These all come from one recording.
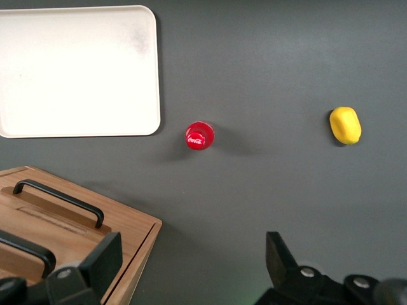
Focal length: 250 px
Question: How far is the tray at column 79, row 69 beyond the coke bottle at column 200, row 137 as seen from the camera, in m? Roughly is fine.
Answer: Depth difference is 0.16 m.

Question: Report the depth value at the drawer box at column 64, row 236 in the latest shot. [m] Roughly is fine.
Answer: I'd estimate 0.39 m.

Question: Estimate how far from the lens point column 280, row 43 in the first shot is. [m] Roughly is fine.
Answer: About 0.51 m from the camera.

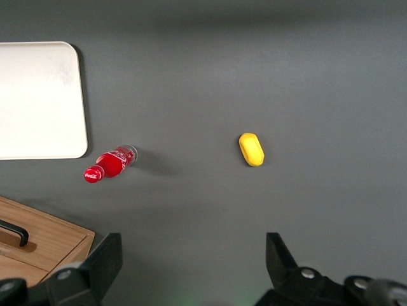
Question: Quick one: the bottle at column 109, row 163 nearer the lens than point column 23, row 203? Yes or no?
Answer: Yes.

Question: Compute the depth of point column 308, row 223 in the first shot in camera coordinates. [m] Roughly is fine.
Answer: That's 0.57 m.

